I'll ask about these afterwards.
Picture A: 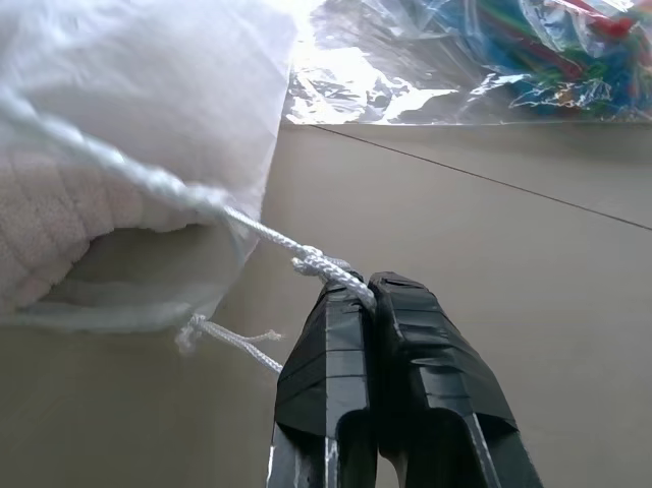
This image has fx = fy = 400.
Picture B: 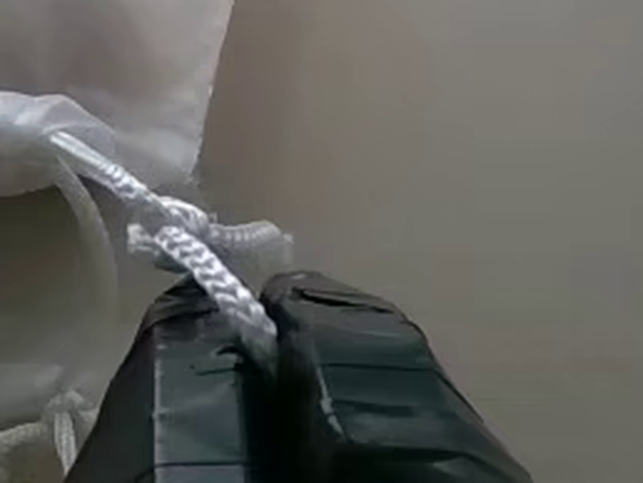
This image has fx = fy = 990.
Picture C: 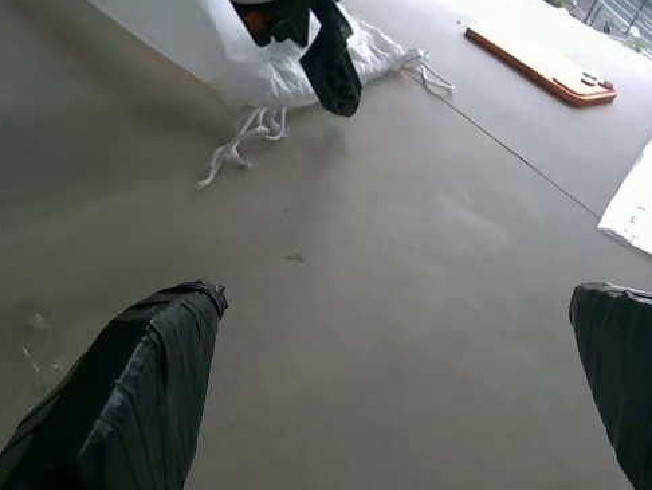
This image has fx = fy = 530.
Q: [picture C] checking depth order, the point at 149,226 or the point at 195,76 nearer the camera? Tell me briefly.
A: Should be the point at 149,226.
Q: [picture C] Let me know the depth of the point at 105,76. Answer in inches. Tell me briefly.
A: Approximately 13in.
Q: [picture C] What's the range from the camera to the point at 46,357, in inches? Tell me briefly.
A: 7in from the camera.
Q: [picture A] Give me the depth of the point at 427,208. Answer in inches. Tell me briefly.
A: About 8in.
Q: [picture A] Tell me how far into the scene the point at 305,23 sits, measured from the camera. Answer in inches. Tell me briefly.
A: Somewhere near 11in.
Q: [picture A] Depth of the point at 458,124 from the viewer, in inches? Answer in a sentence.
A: That's 10in.
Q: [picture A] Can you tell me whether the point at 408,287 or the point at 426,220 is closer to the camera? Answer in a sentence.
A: The point at 408,287 is nearer the lens.
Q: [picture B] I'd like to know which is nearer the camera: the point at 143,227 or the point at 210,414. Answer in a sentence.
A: The point at 210,414 is closest.
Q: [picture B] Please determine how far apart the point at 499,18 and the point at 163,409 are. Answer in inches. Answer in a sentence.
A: I get 7in.
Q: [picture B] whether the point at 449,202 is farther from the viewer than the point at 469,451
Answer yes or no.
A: Yes
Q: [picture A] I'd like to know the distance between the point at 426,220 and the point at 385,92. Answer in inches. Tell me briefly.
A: About 4in, straight-line.
